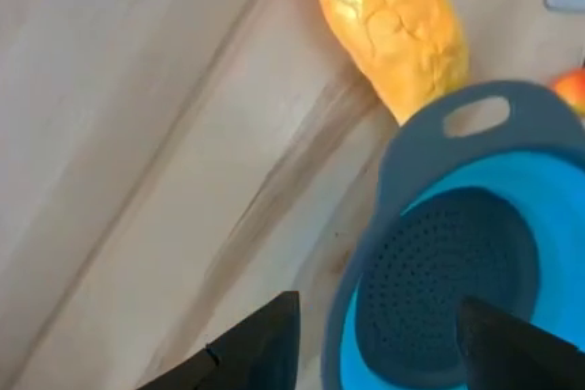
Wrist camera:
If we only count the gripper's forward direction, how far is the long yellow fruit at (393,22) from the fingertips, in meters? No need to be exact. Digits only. 0.12
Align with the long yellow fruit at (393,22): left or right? right
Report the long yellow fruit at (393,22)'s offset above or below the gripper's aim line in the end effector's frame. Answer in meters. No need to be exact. up: 0.08
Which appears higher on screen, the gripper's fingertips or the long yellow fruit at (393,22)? the long yellow fruit at (393,22)
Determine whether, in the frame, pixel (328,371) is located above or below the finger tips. below
